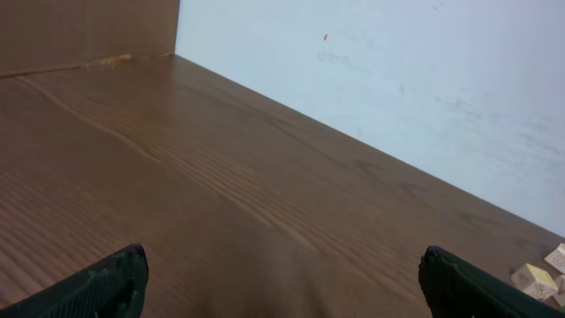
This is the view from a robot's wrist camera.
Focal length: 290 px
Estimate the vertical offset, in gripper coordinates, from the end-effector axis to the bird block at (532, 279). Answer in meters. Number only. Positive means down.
0.23
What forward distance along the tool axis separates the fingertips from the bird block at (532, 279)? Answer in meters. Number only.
0.19
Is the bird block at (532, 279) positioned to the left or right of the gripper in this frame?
right
